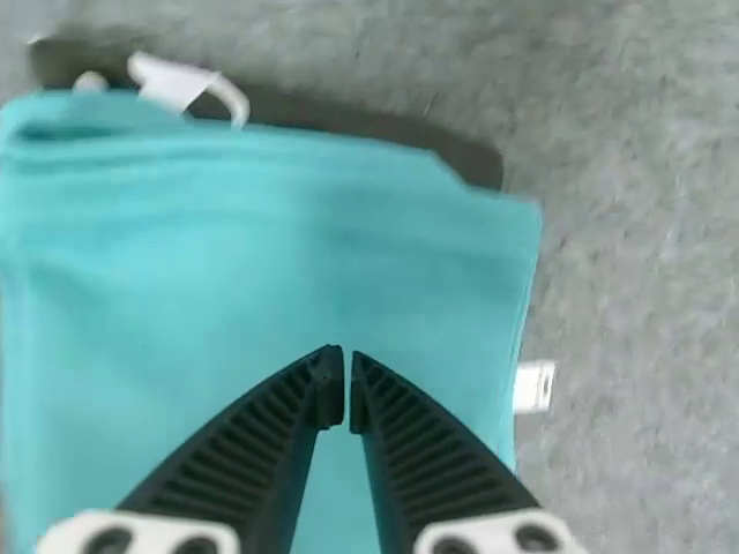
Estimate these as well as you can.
What's the depth of the surface at x=687, y=440 in this frame? A rough figure will do.
Answer: 9 in
Does the surface at x=443, y=468 appear closer to the camera than the dark shirt near x=346, y=114 in this picture? Write 1 for yes and 0 for no.
Answer: 1
Compute the depth of the surface at x=312, y=376 in camera coordinates. A rough figure will do.
Answer: 5 in
What is the direct line distance between the dark shirt near x=346, y=114 and the surface at x=312, y=376? A rough figure will do.
Answer: 4 in
Please verify whether the lens is less than 5 in from the surface at x=656, y=476. Write 1 for yes and 0 for no.
Answer: 0
Say which is nearer to the lens: the surface at x=230, y=53 or the surface at x=652, y=356.
Answer: the surface at x=230, y=53
